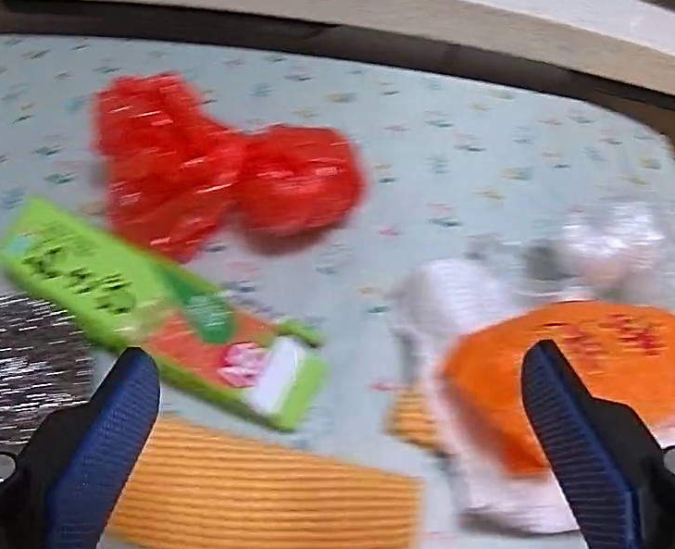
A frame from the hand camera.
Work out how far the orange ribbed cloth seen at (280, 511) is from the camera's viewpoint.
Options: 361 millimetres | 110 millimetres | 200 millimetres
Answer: 200 millimetres
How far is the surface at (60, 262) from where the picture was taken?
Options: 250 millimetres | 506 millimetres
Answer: 250 millimetres
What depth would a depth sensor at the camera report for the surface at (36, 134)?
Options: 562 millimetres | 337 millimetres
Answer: 337 millimetres
